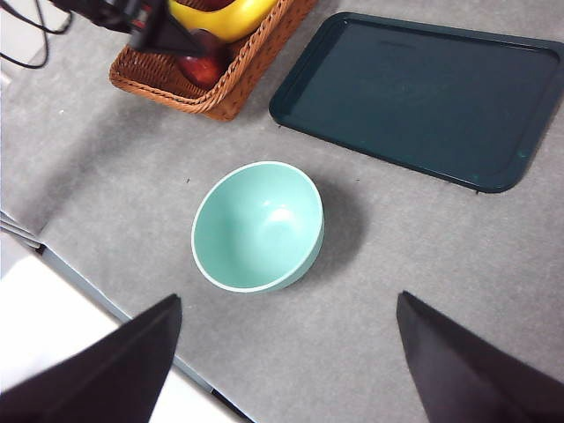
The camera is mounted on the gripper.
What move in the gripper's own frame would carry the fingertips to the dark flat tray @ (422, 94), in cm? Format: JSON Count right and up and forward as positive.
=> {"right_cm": 13.1, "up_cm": 3.6, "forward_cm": 30.2}
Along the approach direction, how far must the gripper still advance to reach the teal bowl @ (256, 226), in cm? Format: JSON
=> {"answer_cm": 24.8}
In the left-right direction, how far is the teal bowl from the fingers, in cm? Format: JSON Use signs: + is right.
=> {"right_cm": -3.2}
